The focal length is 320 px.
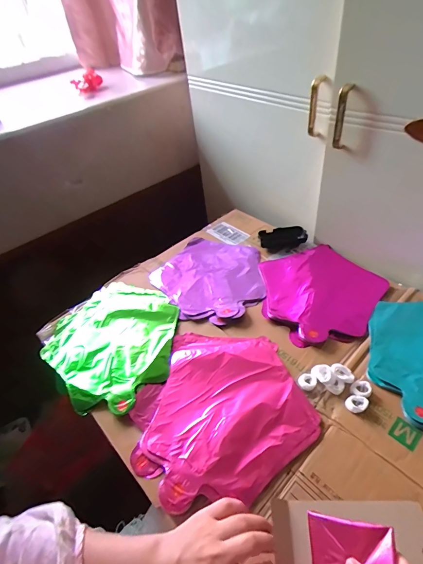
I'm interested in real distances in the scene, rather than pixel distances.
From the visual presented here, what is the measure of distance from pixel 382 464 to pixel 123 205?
36.72 inches

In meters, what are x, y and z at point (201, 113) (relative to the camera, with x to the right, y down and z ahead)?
(-0.033, -0.535, 1.020)

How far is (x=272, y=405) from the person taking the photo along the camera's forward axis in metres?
0.476

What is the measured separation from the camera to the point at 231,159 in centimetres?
115.2

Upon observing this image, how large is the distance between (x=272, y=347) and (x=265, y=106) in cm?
88.0

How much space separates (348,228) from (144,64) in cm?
99.3

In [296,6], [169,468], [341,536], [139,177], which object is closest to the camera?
[341,536]

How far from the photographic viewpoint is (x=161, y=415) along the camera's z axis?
489mm

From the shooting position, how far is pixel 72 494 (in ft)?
2.760

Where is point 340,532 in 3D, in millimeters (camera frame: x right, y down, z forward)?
(139, 270, 347)

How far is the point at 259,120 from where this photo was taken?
110.1 centimetres

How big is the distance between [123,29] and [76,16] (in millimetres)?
431

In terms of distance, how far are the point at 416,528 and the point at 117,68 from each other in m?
2.067

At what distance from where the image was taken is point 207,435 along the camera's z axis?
0.457 metres

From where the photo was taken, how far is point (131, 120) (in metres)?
1.074

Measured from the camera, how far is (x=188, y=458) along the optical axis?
0.437 m

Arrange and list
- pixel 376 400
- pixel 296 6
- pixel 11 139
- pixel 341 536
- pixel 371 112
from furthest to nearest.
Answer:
pixel 296 6, pixel 11 139, pixel 371 112, pixel 376 400, pixel 341 536

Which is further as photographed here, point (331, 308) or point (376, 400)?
point (331, 308)

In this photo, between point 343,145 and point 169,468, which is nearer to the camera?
point 169,468

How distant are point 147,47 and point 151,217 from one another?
62.2cm

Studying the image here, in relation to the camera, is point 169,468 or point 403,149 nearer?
point 169,468

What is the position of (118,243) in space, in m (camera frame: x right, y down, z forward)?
(-0.296, -0.123, 1.029)

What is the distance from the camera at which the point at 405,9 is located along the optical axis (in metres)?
0.513
